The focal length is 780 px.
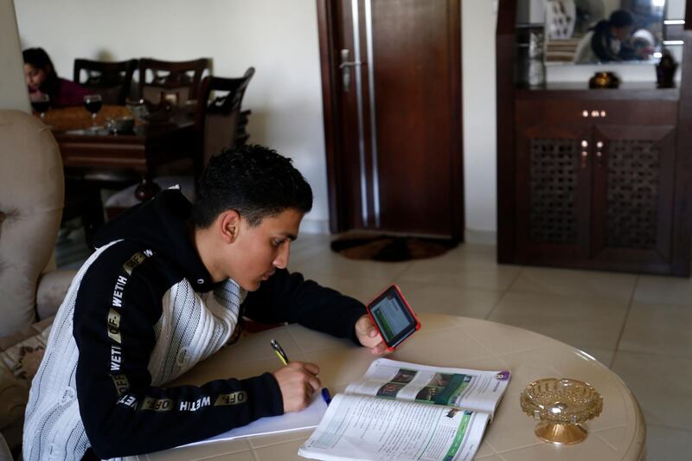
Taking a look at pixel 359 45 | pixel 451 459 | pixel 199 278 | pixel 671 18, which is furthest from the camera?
pixel 359 45

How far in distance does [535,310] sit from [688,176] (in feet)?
2.97

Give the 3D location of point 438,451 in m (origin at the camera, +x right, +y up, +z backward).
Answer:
(0.14, -0.34, -1.19)

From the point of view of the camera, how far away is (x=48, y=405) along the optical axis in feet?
4.59

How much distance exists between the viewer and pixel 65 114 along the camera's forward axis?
398 cm

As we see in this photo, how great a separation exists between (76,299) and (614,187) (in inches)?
109

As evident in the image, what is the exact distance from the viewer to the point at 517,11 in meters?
3.72

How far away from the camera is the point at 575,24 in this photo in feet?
12.1

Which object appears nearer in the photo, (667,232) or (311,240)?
(667,232)

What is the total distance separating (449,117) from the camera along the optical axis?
4133mm

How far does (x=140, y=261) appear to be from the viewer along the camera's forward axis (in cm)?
137

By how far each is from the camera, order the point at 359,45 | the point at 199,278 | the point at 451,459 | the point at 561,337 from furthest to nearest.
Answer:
1. the point at 359,45
2. the point at 561,337
3. the point at 199,278
4. the point at 451,459

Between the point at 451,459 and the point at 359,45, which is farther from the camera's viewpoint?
the point at 359,45

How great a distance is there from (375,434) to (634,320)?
213 centimetres

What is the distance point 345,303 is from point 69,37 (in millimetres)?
4090

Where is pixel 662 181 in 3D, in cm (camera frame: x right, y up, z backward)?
(139, 22, -343)

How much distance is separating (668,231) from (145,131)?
2328mm

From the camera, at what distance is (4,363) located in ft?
5.77

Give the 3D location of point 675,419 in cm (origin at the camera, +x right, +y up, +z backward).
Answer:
(99, -57, -234)

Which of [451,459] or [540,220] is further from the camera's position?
[540,220]

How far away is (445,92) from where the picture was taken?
411 centimetres

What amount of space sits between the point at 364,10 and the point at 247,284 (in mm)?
3033

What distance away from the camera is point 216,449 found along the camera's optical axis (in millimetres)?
1258
